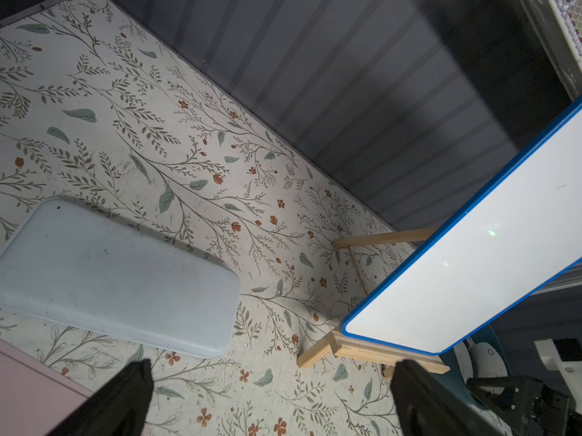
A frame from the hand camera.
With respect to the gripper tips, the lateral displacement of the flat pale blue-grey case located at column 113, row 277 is 13.7 cm to the left.
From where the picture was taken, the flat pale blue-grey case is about 22.7 cm away.
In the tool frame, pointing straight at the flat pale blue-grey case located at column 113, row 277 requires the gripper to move down.
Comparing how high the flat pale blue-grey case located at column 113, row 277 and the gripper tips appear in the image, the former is higher.
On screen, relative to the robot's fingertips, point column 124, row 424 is lower.
